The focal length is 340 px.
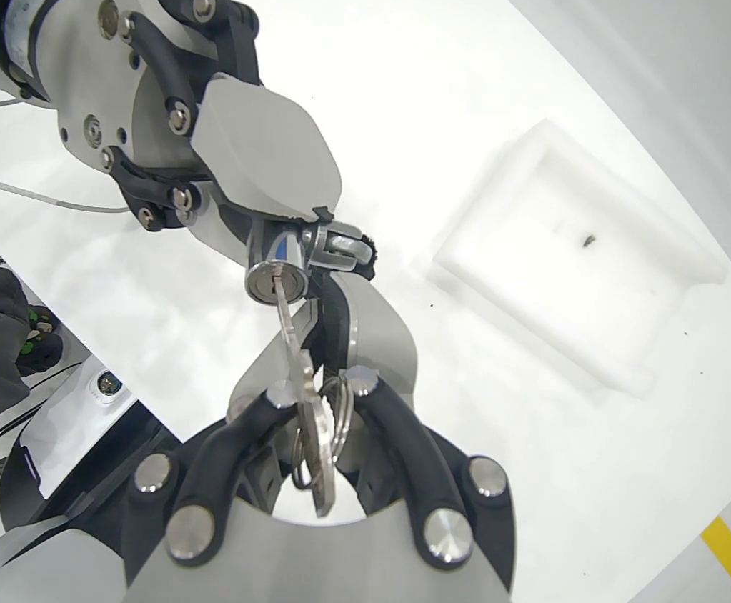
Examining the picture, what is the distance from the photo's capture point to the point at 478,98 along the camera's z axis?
14.50 inches

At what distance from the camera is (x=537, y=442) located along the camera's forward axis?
0.405 m

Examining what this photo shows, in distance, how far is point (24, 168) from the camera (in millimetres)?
324

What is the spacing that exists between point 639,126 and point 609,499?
111.7 centimetres

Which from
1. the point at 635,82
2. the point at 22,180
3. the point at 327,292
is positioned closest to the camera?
the point at 327,292

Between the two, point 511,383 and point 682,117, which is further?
point 682,117

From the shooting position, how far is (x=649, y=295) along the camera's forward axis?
392 millimetres

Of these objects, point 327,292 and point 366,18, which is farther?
point 366,18

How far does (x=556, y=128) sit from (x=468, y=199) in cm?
10.3

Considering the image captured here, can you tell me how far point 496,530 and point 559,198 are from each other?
382 mm

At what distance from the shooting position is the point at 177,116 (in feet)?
0.314

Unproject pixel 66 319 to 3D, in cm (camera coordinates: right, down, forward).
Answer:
(-33.5, 2.0, 34.1)

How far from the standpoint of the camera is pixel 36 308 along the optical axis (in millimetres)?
836

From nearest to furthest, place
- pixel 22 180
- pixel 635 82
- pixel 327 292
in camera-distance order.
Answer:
pixel 327 292
pixel 22 180
pixel 635 82

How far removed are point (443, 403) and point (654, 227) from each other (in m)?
0.292

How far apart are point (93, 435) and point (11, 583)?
42.2cm

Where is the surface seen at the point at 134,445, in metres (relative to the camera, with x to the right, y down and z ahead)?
(-0.498, 0.312, 0.673)

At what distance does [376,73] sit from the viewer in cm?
35.6

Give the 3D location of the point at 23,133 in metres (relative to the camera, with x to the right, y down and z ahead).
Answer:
(-0.380, -0.187, 0.321)

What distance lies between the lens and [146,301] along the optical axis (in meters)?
0.350

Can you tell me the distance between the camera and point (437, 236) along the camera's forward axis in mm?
376

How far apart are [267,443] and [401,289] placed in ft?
1.020
